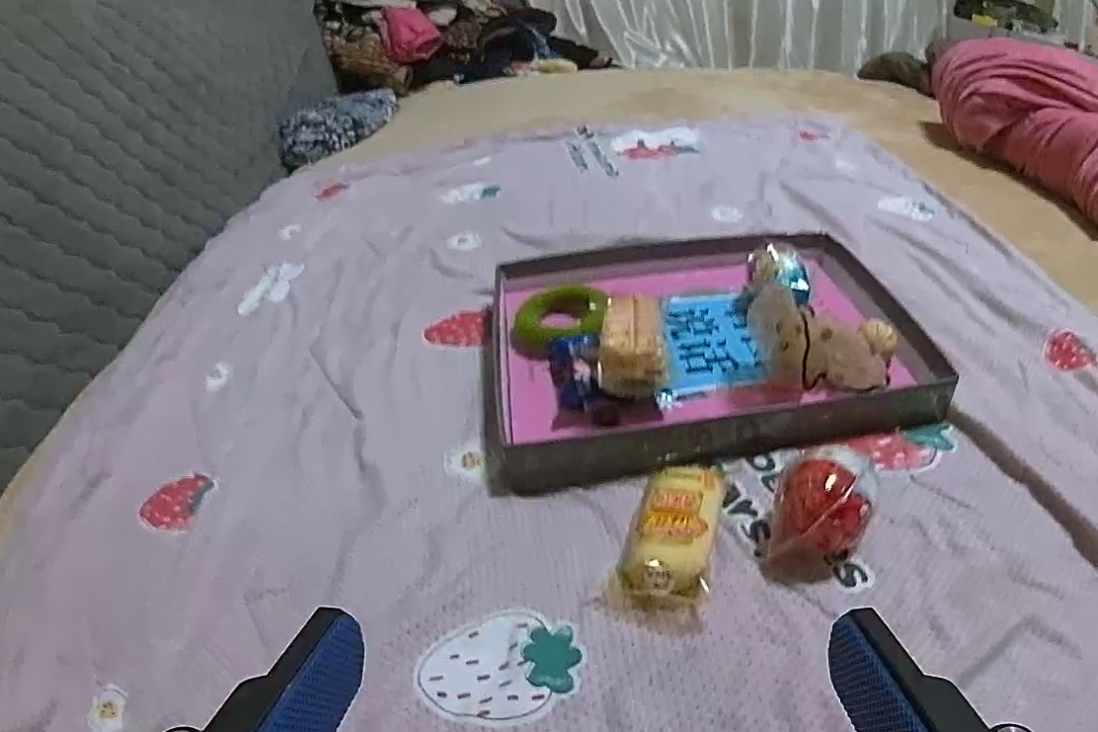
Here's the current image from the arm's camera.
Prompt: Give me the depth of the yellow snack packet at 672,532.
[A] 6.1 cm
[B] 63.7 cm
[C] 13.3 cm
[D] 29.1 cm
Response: D

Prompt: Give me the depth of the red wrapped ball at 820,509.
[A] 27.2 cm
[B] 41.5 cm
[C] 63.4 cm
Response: A

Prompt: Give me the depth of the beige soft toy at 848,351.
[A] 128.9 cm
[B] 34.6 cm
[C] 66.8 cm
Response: B

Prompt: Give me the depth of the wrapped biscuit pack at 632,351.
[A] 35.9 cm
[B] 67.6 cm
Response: A

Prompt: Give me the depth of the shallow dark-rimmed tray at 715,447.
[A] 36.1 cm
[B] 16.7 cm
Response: A

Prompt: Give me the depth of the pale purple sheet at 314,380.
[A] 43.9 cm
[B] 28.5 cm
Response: A

